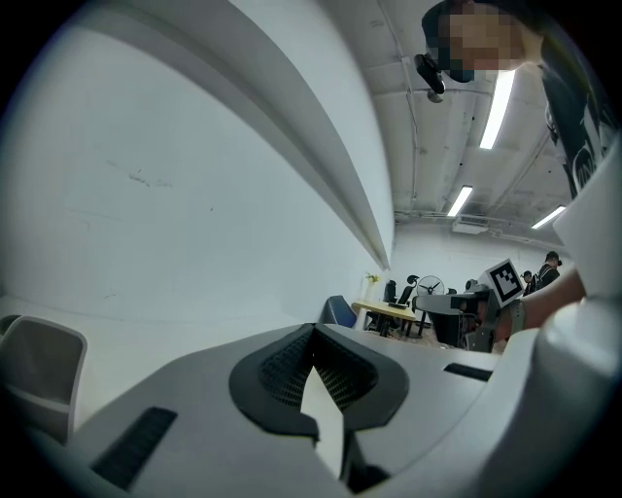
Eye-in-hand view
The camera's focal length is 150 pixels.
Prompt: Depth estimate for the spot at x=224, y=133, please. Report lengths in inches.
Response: The spot at x=224, y=133 sits about 12.2in away.

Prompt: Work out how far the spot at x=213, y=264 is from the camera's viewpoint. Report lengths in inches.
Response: Estimated at 13.3in.

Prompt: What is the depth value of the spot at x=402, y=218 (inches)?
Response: Approximately 170.8in.

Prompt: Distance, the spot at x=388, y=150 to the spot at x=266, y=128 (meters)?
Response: It's about 2.780m.

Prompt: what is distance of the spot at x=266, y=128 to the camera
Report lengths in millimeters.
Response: That's 421mm.

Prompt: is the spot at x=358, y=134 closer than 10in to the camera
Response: No

